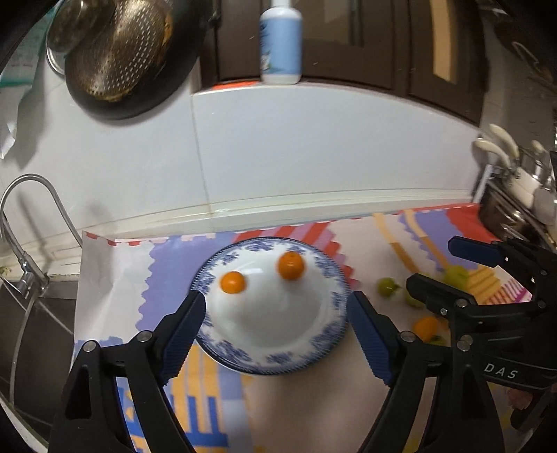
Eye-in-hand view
Measured point to point, the surface at <237, 130> and the surface at <299, 232> are 20 centimetres apart.
Measured point to point, the surface at <177, 383> and the surface at <245, 293> are 15 centimetres apart.
Measured point to point, the surface at <203, 60> and the surface at <209, 412> are 48 centimetres apart.
